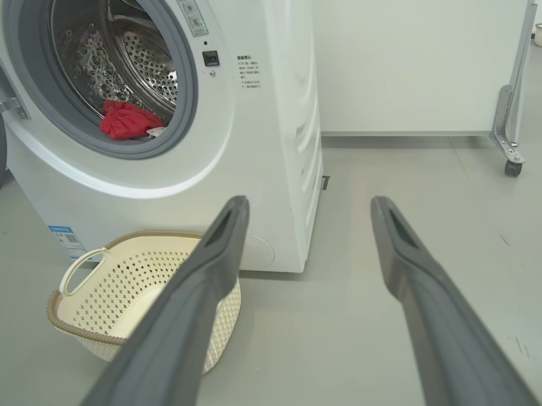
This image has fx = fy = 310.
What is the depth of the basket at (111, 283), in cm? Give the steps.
Physical size ~ 22.3 cm
Edges: (74, 335), (151, 231)
Apparent size = sqrt((151 - 74)**2 + (335 - 231)**2) = 129 px
Distance from the camera = focal length * physical size / apparent size = 310 * 22.3 / 129 = 53.6 cm
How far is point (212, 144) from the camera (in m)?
0.502
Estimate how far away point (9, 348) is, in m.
0.574
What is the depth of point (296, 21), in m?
0.551
